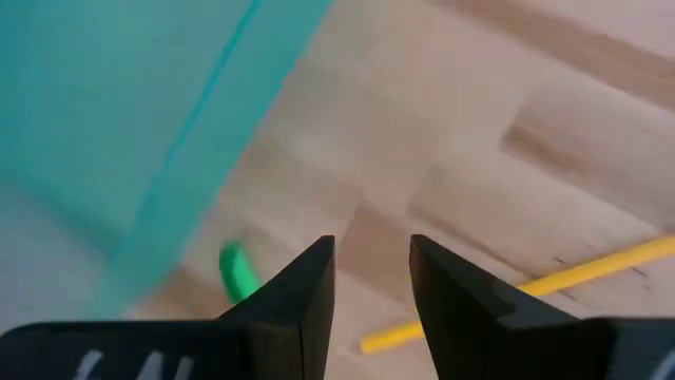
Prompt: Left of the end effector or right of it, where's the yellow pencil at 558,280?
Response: right

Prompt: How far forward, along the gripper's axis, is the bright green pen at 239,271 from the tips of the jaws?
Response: 2.5 inches

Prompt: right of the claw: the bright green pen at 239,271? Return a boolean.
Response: false

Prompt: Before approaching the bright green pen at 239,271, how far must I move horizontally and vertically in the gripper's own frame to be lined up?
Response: left by 2.7 inches, down by 2.0 inches

